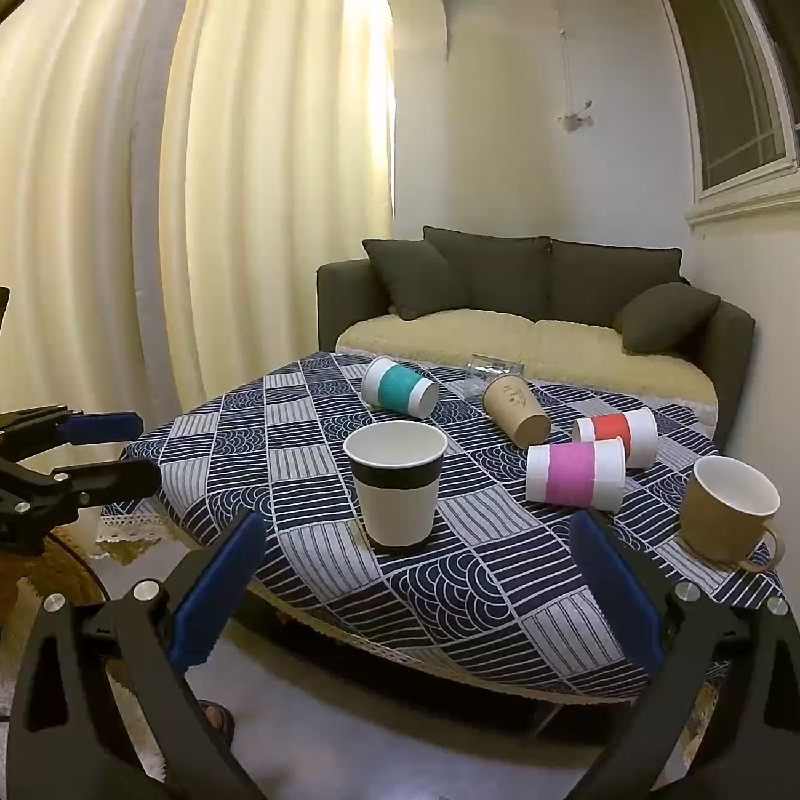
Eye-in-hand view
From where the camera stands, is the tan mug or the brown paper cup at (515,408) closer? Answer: tan mug
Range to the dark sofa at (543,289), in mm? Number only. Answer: 1380
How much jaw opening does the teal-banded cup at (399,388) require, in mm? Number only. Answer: 67
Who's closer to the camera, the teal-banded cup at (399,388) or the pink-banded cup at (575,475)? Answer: pink-banded cup
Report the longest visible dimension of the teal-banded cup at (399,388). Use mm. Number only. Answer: 109
